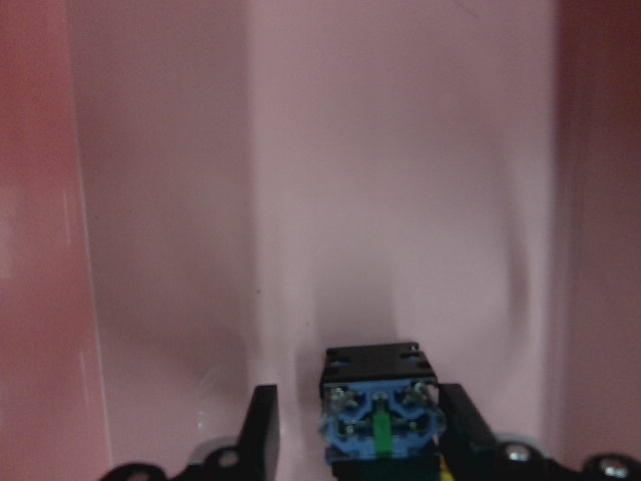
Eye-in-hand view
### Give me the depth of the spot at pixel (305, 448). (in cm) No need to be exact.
Close to 17 centimeters.

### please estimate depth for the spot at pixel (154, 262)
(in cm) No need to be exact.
Looks like 16 centimeters.

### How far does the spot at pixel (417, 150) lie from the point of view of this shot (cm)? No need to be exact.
The depth is 15 centimeters.

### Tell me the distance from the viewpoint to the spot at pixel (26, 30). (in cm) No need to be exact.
About 14 centimeters.

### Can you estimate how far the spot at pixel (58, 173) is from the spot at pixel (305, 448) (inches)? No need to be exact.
Straight line: 5 inches.

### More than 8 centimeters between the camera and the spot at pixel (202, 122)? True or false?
true

